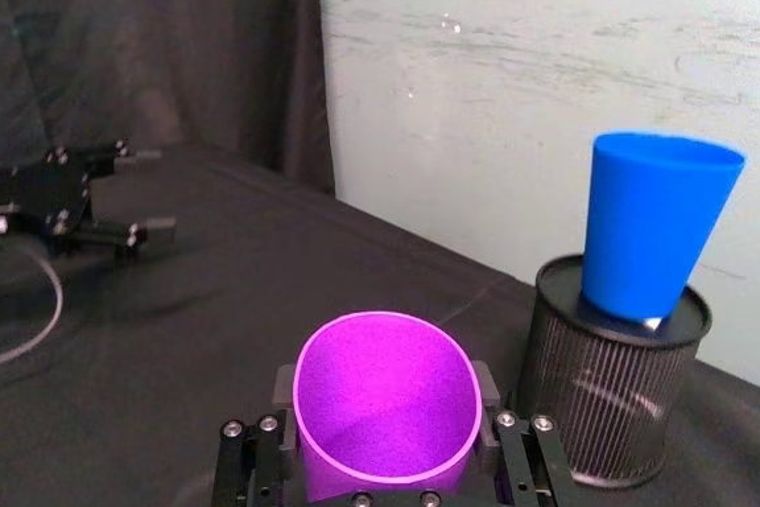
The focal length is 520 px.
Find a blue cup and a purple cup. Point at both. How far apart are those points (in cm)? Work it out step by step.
Blue cup: at (660, 189), depth ≈ 22.1 cm
Purple cup: at (385, 384), depth ≈ 17.0 cm
Offset in the image plane ≈ 13.9 cm
Depth offset = 22.1 - 17.0 = 5.1 cm
Distance = √(offset in the image plane² + depth offset²) = √(13.9² + 5.1²) = 14.8 cm
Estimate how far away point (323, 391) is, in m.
0.166
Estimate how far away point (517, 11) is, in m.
0.685
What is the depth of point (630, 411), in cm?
25.5
